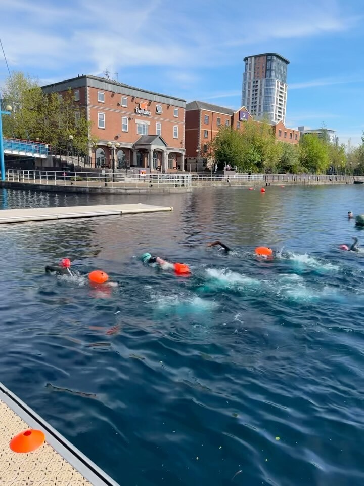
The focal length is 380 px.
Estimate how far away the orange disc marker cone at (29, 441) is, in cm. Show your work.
Endpoints: (10, 449), (43, 433)
Actual span ≈ 28.7 cm
Apparent span = √((43 - 10)² + (449 - 433)²) = 37 px
Distance from the camera = focal length · actual span / apparent span = 380 · 28.7 / 37 = 294.8 cm
